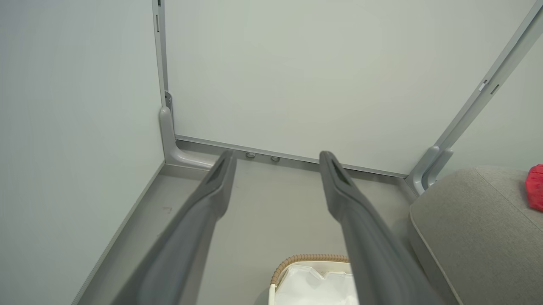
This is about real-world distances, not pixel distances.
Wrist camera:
1. need distance pixel column 250, row 147 to pixel column 285, row 57
No need to be exact.
approx. 0.34 m
2. how far away is pixel column 250, row 147 from the camera in this shot
No need to be exact.
approx. 0.77 m
3. Is pixel column 165, row 135 at less than 0.3 m from the camera?
nope
4. How far is pixel column 292, row 46 to pixel column 391, row 218? No need to be exact.
approx. 0.68 m
5. Between pixel column 416, row 145 and pixel column 165, row 135, what's the distance? No need to be exact.
approx. 0.86 m
6. Which is nearest the camera out of pixel column 391, row 218 and pixel column 292, row 46?
pixel column 292, row 46
7. please estimate depth for pixel column 285, row 57
No need to be exact.
approx. 0.58 m
8. What is the range offset of pixel column 416, row 145 behind pixel column 268, row 21? No need to be exact.
approx. 0.24 m
